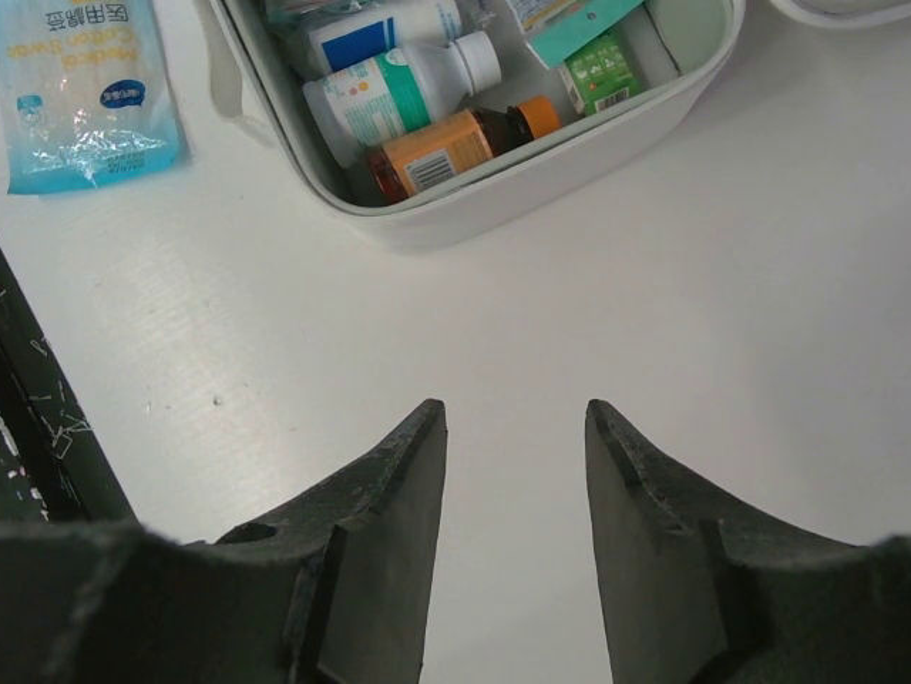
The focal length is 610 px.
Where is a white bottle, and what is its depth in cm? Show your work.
Location: (397, 91)
Endpoints: (321, 128), (490, 44)
Apparent size = √((490 − 321)² + (128 − 44)²) = 189 px
True size ≈ 9.9 cm
Depth = focal length × true size / apparent size = 610 × 9.9 / 189 = 32.0 cm
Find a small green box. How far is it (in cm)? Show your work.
Location: (602, 84)
Endpoints: (568, 91), (627, 60)
Apparent size = √((627 − 568)² + (91 − 60)²) = 67 px
True size ≈ 3.6 cm
Depth = focal length × true size / apparent size = 610 × 3.6 / 67 = 32.8 cm
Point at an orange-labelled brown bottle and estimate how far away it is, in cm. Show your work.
Location: (464, 141)
Endpoints: (377, 179), (550, 102)
Apparent size = √((550 − 377)² + (179 − 102)²) = 189 px
True size ≈ 9.9 cm
Depth = focal length × true size / apparent size = 610 × 9.9 / 189 = 32.0 cm
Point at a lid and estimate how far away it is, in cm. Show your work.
Location: (477, 50)
Endpoints: (469, 34), (489, 87)
Apparent size = √((489 − 469)² + (87 − 34)²) = 57 px
True size ≈ 2.9 cm
Depth = focal length × true size / apparent size = 610 × 2.9 / 57 = 31.0 cm
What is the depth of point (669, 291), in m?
0.36
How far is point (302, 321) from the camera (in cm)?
35.0
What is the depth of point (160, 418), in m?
0.34
